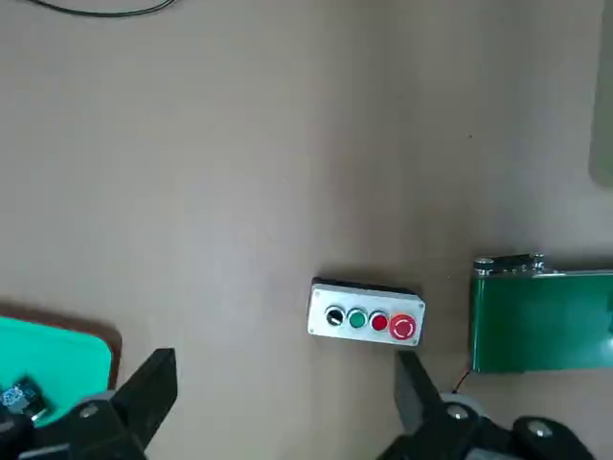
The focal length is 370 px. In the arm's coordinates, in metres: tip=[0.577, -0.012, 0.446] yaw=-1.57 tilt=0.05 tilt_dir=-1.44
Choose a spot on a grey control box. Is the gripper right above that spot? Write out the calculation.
Grey control box: pixel (366, 321)
Going straight down, the gripper lands at: (294, 233)
Offset right in the picture ~ 0.105 m
Offset up in the picture ~ -0.123 m
Picture right, in the arm's axes = (cos(yaw), sin(yaw)) = (cos(-1.57), sin(-1.57)) = (0.001, -1.000)
Picture up, in the arm's axes = (-sin(yaw), cos(yaw)) = (1.000, 0.001)
Move = offset right * picture right + offset up * picture up = 0.105 * (0.001, -1.000) + (-0.123) * (1.000, 0.001) = (-0.123, -0.105) m
Goal = tip + move = (0.577, -0.012) + (-0.123, -0.105) = (0.454, -0.117) m
Distance to move = sqrt((-0.123)**2 + (-0.105)**2) = 0.162 m
Lined up (within 0.02 m)? 0.162 >= 0.02, so no
